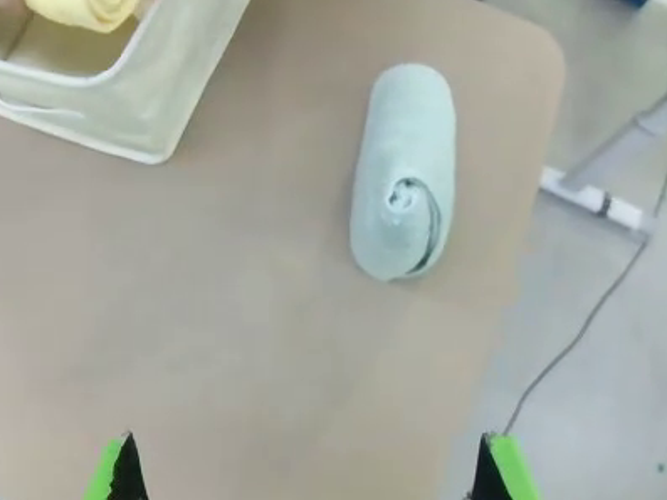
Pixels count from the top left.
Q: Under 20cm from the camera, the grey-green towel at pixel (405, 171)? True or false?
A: false
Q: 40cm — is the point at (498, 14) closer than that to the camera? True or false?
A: false
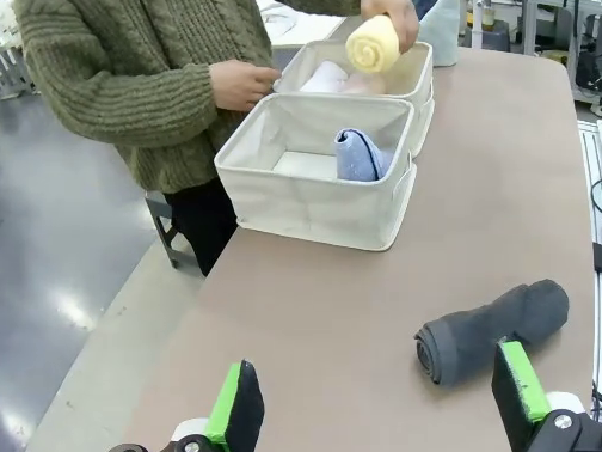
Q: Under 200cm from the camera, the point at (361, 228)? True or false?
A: true
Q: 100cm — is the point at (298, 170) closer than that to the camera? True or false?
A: true
